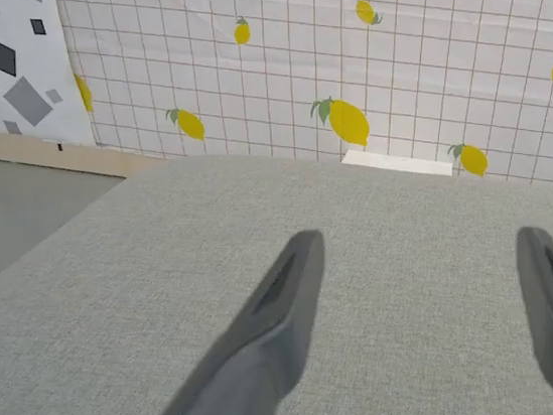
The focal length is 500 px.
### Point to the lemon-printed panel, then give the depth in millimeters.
(412, 14), 775 mm

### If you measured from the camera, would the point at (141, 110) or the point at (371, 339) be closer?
The point at (371, 339) is closer to the camera.

